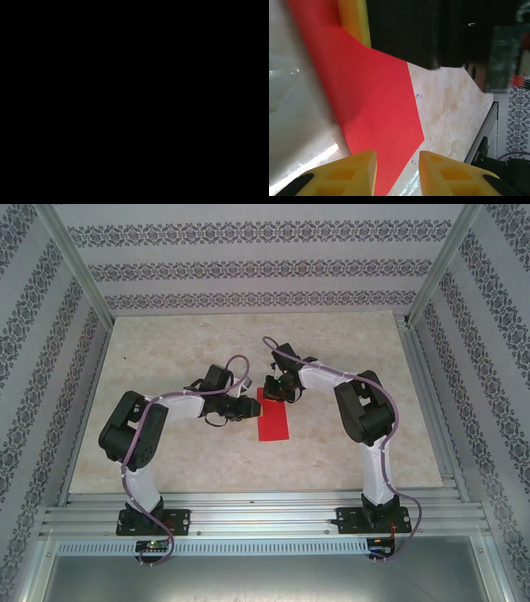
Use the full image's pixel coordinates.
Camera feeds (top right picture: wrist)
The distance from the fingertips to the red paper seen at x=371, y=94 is 2.3 in.
